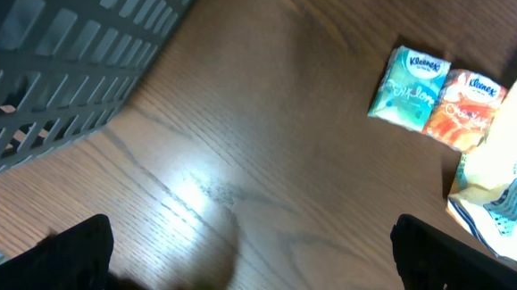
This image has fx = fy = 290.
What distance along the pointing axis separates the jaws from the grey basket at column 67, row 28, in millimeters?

90 millimeters

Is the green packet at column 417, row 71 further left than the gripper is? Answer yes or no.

no

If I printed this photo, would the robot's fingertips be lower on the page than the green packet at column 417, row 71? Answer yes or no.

yes

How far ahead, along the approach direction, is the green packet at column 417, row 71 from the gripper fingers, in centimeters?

20.8 centimeters

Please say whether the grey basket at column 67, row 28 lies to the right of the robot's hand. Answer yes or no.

no

